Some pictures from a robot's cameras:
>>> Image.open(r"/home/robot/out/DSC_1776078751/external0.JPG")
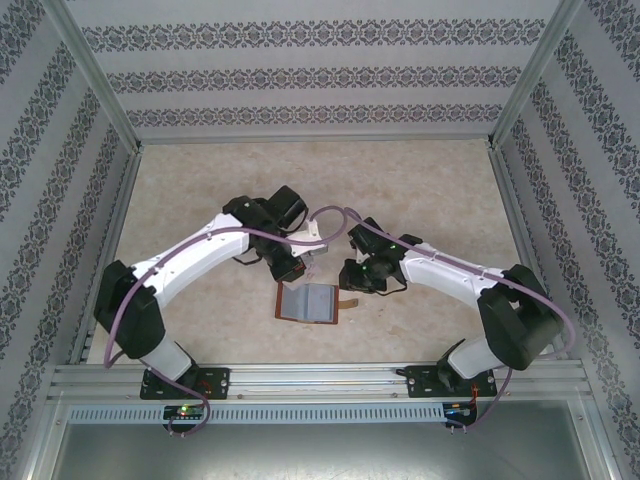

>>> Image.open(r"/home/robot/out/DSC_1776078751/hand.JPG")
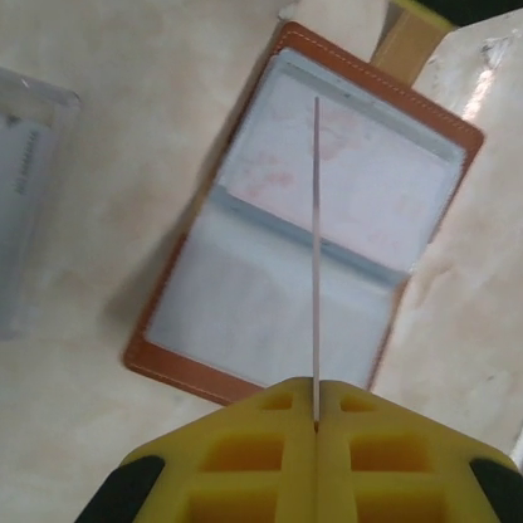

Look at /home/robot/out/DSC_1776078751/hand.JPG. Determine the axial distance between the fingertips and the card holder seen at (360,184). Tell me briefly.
Roughly 13 centimeters.
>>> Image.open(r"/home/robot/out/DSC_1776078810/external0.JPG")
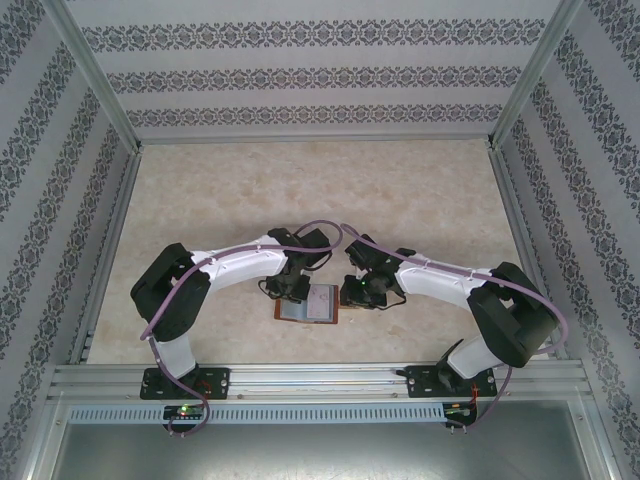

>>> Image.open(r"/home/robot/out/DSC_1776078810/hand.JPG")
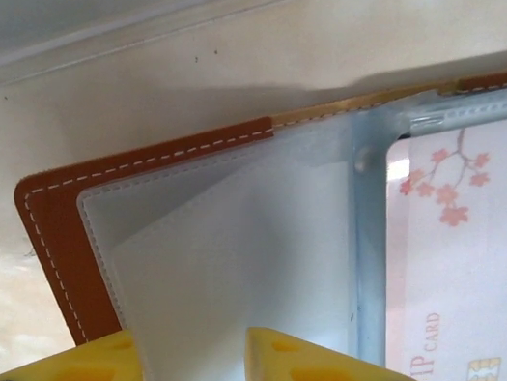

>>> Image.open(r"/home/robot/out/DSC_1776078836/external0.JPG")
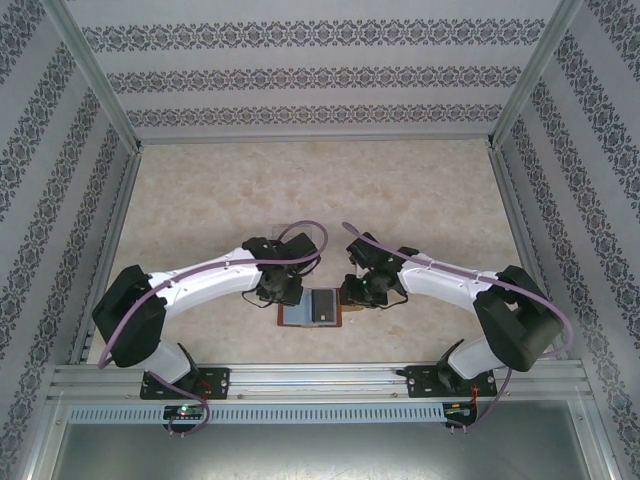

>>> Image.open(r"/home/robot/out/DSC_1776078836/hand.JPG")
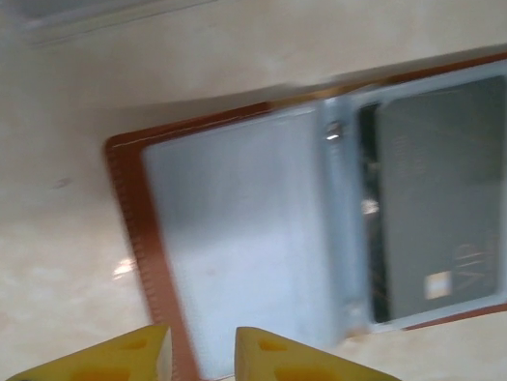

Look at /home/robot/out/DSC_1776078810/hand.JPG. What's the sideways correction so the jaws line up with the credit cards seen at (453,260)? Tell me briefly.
Maybe 6 centimeters to the right.
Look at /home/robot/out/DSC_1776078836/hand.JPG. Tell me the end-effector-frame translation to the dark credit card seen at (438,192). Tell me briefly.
Shift 8 centimeters to the right, 2 centimeters up and 5 centimeters forward.
